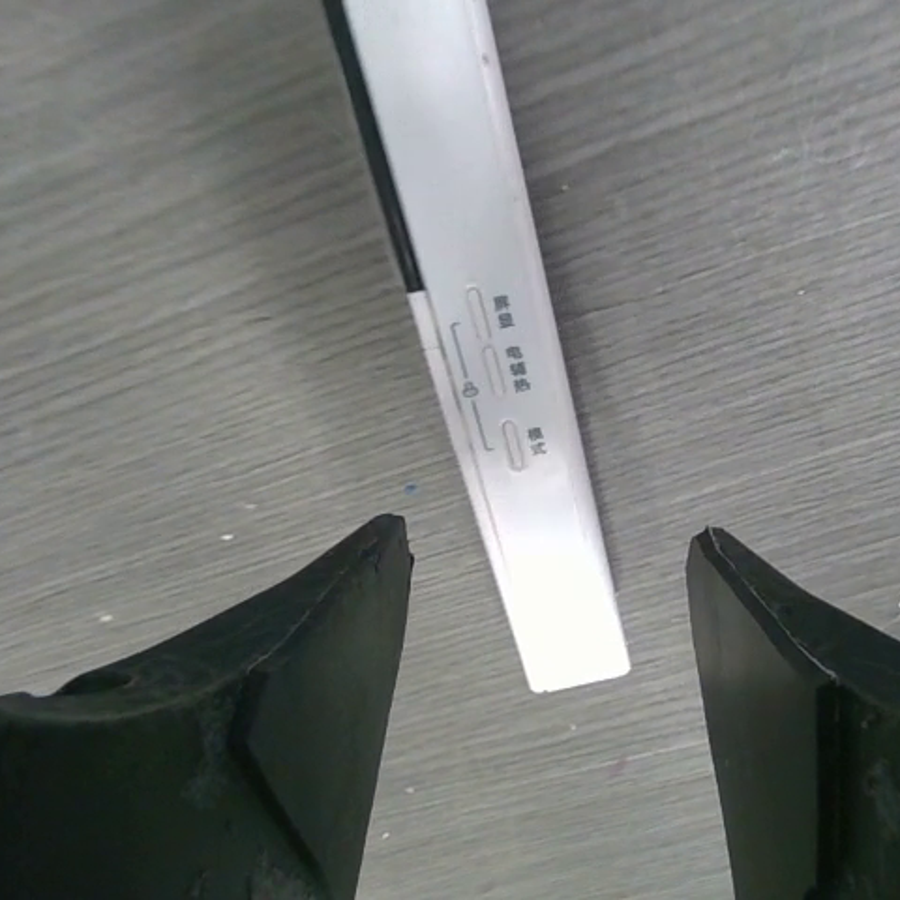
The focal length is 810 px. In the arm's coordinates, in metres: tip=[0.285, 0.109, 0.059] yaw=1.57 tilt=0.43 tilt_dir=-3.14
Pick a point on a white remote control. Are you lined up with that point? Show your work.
White remote control: pixel (422, 70)
Spot straight below the gripper: (548, 496)
Error right in the picture ≈ -0.020 m
Error up in the picture ≈ 0.079 m
Picture right, in the arm's axes = (cos(yaw), sin(yaw)) = (cos(1.57), sin(1.57)) = (0.001, 1.000)
Picture up, in the arm's axes = (-sin(yaw), cos(yaw)) = (-1.000, 0.001)
Move = error right × picture right + error up × picture up = -0.020 × (0.001, 1.000) + 0.079 × (-1.000, 0.001) = (-0.079, -0.020) m
Goal = tip + move = (0.285, 0.109) + (-0.079, -0.020) = (0.206, 0.089) m
Distance to move = √((-0.079)² + (-0.020)²) = 0.081 m
Lined up (within 0.02 m)? 0.081 ≥ 0.02, so no
